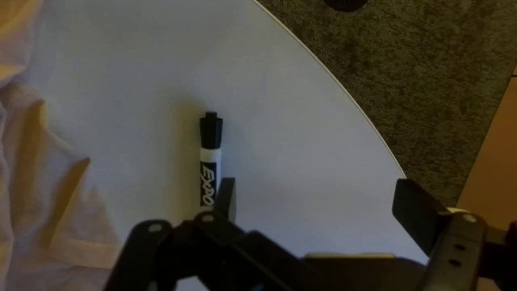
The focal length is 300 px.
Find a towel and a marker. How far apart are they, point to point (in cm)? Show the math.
Towel: pixel (58, 235), depth: about 22.3 cm
Marker: pixel (211, 122), depth: about 23.2 cm
Gap in the image plane: about 14.2 cm
Depth gap = 23.2 - 22.3 = 0.9 cm
Distance = sqrt(gap in the image plane^2 + depth gap^2) = sqrt(14.2^2 + 0.9^2) = 14.2 cm
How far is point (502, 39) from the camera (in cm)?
117.2
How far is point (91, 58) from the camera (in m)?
0.207
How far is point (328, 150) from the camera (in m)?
0.273
